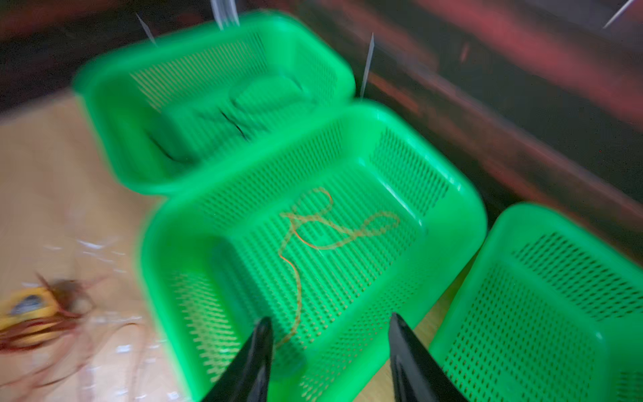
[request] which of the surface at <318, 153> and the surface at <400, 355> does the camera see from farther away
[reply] The surface at <318, 153> is the farther one.
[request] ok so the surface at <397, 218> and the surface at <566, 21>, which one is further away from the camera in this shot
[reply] The surface at <397, 218> is the farther one.
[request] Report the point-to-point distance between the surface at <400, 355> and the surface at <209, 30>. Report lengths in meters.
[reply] Approximately 0.529m.
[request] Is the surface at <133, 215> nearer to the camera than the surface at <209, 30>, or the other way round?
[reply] The closer one is the surface at <133, 215>.
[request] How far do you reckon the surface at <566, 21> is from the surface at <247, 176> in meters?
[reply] I get 0.364m.
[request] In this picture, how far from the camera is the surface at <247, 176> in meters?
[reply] I'd estimate 0.300m.
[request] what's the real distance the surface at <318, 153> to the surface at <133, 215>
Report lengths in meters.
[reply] Estimated: 0.299m.
